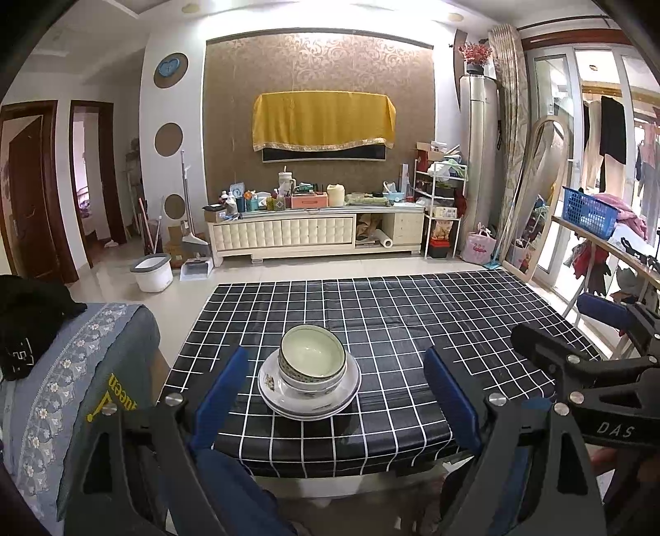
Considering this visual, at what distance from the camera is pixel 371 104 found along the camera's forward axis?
5.627ft

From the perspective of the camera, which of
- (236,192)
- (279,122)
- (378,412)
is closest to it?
(378,412)

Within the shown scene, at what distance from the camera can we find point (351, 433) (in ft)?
1.17

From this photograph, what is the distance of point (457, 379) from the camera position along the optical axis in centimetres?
9.0

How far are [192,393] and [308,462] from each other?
0.33m

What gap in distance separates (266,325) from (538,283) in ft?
7.17

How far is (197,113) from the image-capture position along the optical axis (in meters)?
1.58

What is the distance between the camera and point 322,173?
6.558ft

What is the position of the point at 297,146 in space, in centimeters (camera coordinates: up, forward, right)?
(104.0, 182.3, -28.7)

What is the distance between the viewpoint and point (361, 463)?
0.33m

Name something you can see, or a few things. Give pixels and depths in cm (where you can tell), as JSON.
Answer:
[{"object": "blue basket", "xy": [590, 212]}, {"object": "cluttered TV cabinet", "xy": [317, 230], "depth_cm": 190.3}, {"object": "blue patterned cover", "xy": [62, 371]}, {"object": "black garment", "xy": [29, 313]}, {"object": "white bucket", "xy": [152, 271], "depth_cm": 142.8}, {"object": "black checked tablecloth", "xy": [412, 330], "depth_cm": 60.0}]

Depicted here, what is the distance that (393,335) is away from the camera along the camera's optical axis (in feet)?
1.92

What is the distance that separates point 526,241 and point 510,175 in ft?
2.57

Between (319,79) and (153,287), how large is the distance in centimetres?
207.4

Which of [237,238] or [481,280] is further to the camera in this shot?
[237,238]

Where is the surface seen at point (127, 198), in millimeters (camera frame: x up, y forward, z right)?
(1075, 2517, -2852)

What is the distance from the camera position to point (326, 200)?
1823 millimetres

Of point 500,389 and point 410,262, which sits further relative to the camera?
point 410,262
